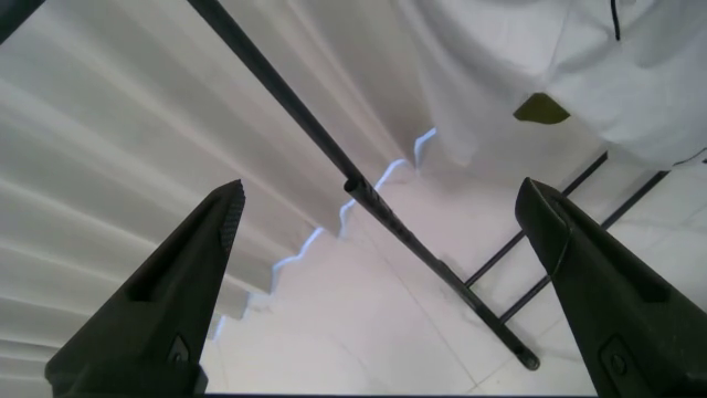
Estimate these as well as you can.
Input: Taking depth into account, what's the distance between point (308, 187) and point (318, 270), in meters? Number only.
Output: 0.351
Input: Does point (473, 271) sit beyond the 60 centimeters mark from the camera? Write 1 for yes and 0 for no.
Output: 1
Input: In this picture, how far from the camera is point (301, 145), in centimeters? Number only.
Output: 123.2
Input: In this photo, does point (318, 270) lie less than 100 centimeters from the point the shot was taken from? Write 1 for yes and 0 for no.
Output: 0
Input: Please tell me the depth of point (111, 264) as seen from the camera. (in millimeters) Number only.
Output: 1114
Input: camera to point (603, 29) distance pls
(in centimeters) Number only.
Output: 47.3
